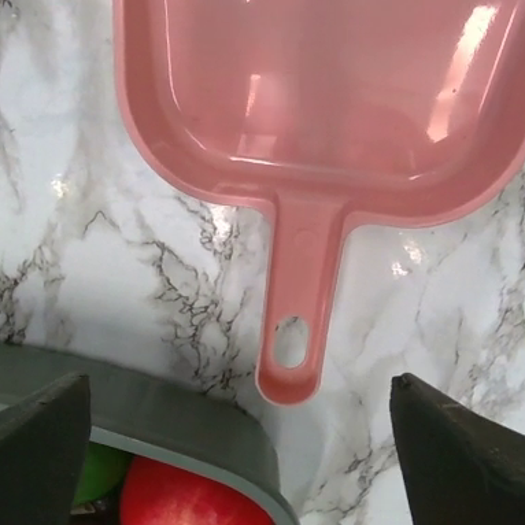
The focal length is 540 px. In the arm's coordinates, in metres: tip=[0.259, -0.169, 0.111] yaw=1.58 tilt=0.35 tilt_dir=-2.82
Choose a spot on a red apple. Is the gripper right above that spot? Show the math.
Red apple: pixel (185, 520)
Spot straight below the gripper: (270, 262)
Error right in the picture ≈ -0.033 m
Error up in the picture ≈ -0.104 m
Picture right, in the arm's axes = (cos(yaw), sin(yaw)) = (cos(1.58), sin(1.58)) = (-0.009, 1.000)
Picture up, in the arm's axes = (-sin(yaw), cos(yaw)) = (-1.000, -0.009)
Move = error right × picture right + error up × picture up = -0.033 × (-0.009, 1.000) + (-0.104) × (-1.000, -0.009) = (0.104, -0.032) m
Target = tip + move = (0.259, -0.169) + (0.104, -0.032) = (0.363, -0.201) m
Length of the move = √(0.104² + (-0.032)²) = 0.109 m
Lined up (within 0.02 m)? 0.109 ≥ 0.02, so no
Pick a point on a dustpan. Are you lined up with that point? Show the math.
Dustpan: pixel (343, 95)
Spot straight below the gripper: (270, 262)
Error right in the picture ≈ 0.025 m
Error up in the picture ≈ 0.063 m
Picture right, in the arm's axes = (cos(yaw), sin(yaw)) = (cos(1.58), sin(1.58)) = (-0.009, 1.000)
Picture up, in the arm's axes = (-sin(yaw), cos(yaw)) = (-1.000, -0.009)
Move = error right × picture right + error up × picture up = 0.025 × (-0.009, 1.000) + 0.063 × (-1.000, -0.009) = (-0.063, 0.024) m
Target = tip + move = (0.259, -0.169) + (-0.063, 0.024) = (0.196, -0.145) m
Length of the move = √((-0.063)² + 0.024²) = 0.067 m
Lined up (within 0.02 m)? 0.067 ≥ 0.02, so no
